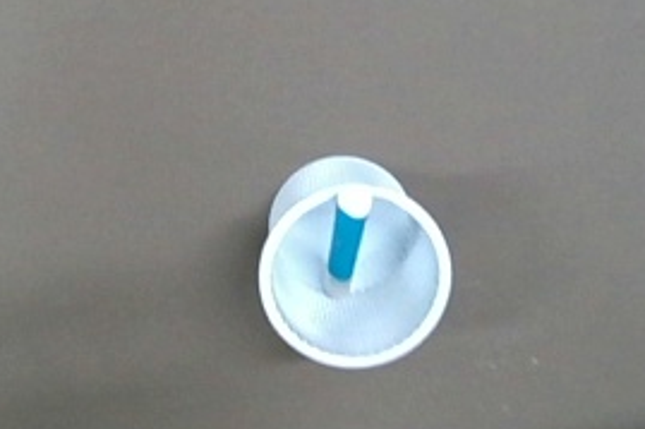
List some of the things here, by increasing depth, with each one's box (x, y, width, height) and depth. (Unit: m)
1. blue marker: [326, 187, 48, 108]; 0.424 m
2. white plastic cup: [259, 156, 194, 213]; 0.497 m

